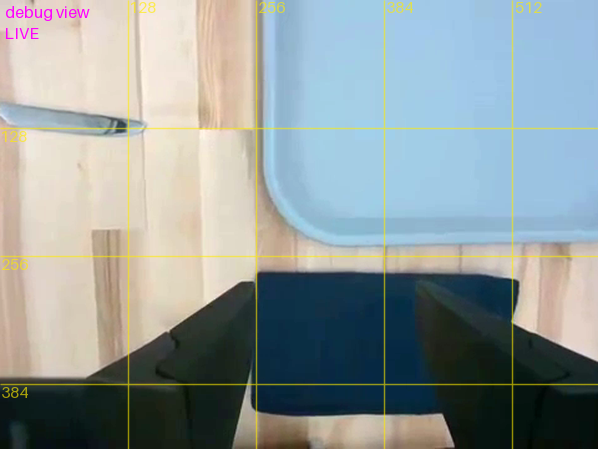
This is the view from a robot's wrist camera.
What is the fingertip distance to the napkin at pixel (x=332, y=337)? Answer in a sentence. It's 248 mm.
